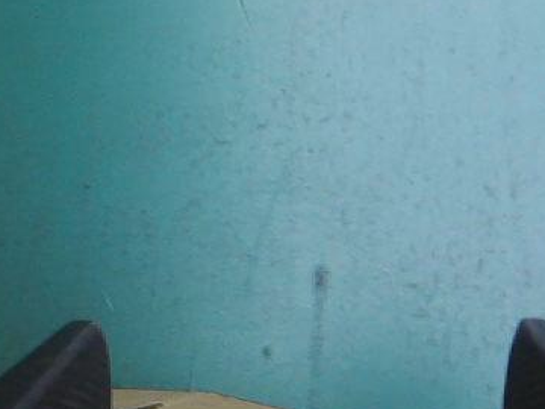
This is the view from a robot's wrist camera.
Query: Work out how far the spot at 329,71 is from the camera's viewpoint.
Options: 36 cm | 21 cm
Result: 36 cm
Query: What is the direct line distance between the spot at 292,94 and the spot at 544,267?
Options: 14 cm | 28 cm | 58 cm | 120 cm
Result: 14 cm
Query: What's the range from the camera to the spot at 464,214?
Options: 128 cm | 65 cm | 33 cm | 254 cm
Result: 33 cm
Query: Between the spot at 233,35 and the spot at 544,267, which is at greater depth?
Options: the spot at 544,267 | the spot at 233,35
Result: the spot at 233,35
